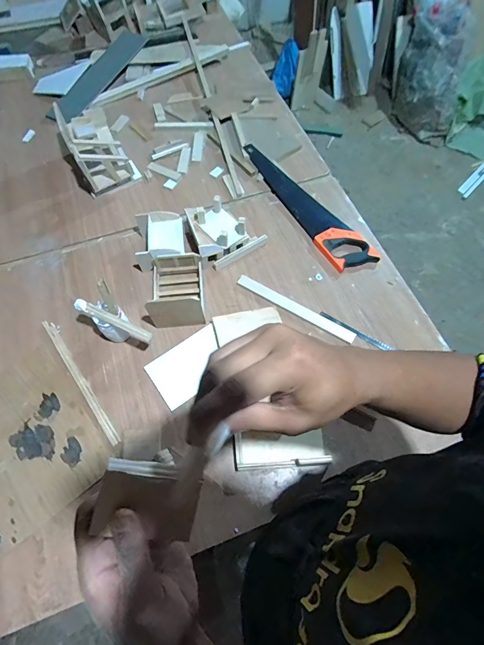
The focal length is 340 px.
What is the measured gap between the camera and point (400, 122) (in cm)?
214.1

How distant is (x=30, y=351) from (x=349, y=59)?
7.955ft

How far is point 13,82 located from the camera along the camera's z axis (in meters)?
1.20

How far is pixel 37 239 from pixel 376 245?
3.010ft

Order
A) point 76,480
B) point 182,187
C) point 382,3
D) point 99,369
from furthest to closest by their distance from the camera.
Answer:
1. point 382,3
2. point 182,187
3. point 99,369
4. point 76,480

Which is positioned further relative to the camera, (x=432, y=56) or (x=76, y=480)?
(x=432, y=56)

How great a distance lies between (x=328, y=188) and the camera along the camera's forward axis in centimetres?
98.3

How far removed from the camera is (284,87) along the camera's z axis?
214.4 cm

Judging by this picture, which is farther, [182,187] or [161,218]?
[182,187]

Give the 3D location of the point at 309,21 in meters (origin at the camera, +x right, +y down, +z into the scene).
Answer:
(0.381, -1.697, 1.909)

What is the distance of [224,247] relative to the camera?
0.85 metres

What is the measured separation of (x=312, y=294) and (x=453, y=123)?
6.716 ft

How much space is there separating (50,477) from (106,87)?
1.23m

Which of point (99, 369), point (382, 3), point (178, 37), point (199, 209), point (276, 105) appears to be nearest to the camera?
point (99, 369)

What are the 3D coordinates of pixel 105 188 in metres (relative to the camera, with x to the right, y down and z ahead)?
(-0.383, -0.376, 0.946)

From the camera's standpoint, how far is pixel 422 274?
1.76 m

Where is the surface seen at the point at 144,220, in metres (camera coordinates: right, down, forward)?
(-0.247, -0.257, 0.856)

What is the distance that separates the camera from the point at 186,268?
848 millimetres

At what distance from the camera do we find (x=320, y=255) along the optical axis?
0.90 metres

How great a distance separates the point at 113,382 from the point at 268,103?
39.76 inches

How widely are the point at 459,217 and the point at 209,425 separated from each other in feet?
7.14

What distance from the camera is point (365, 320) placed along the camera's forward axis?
0.83 meters

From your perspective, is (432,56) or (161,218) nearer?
(161,218)
